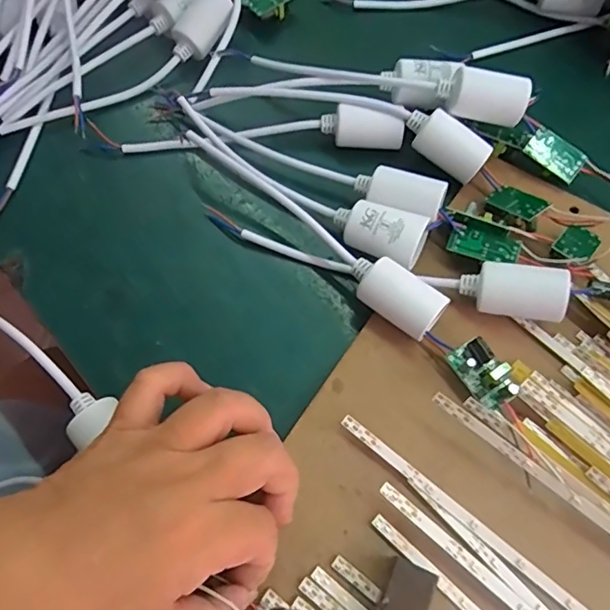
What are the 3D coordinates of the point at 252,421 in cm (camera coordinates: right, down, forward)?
(-2.4, 5.2, 23.2)

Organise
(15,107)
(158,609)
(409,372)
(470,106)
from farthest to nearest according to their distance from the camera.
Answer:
(15,107)
(470,106)
(409,372)
(158,609)

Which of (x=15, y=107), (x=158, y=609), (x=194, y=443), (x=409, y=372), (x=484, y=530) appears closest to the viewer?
(x=158, y=609)

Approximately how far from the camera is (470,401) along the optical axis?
0.853 feet

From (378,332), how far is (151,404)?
0.416ft

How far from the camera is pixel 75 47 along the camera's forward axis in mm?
367

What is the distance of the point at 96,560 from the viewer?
0.18 metres

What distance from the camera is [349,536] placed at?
0.24 m

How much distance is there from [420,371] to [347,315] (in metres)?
0.05

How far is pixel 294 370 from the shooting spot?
0.29m

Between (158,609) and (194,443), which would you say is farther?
(194,443)

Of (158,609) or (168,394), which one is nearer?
(158,609)

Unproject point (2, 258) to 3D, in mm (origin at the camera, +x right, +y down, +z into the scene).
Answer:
(-181, -28, 311)

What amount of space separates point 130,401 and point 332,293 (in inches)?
5.14

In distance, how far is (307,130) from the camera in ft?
1.13

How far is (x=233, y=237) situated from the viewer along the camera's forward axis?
1.057 feet

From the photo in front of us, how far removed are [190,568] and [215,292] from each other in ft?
0.51

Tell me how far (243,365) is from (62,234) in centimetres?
14.3

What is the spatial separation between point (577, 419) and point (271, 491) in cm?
15.3

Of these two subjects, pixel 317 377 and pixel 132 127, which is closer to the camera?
pixel 317 377

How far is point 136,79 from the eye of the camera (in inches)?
14.67

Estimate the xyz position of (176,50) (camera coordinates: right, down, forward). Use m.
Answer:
(-0.091, -0.180, 0.371)

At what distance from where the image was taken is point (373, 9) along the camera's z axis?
0.41 meters
